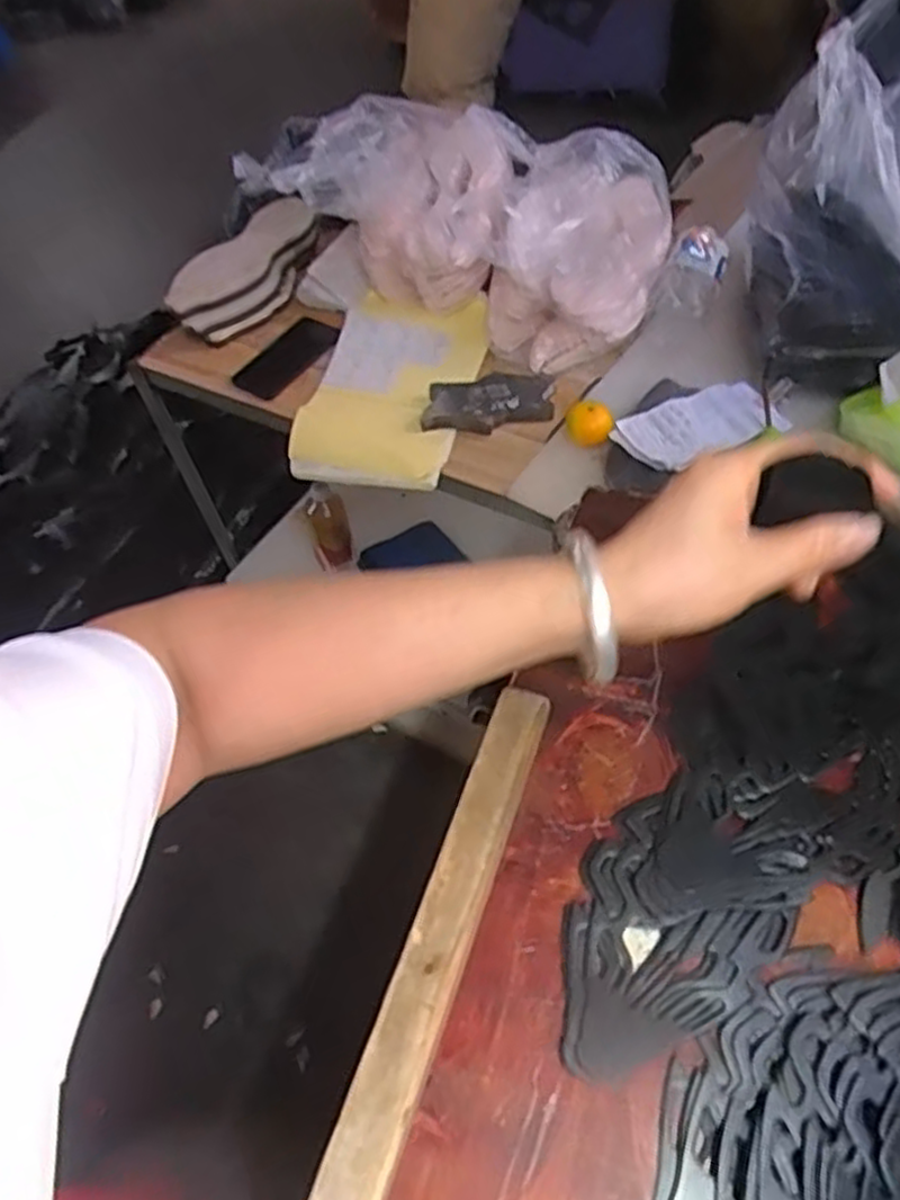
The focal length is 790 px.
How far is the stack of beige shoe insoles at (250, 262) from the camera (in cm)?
116.3
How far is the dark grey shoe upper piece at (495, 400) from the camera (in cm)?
100.4
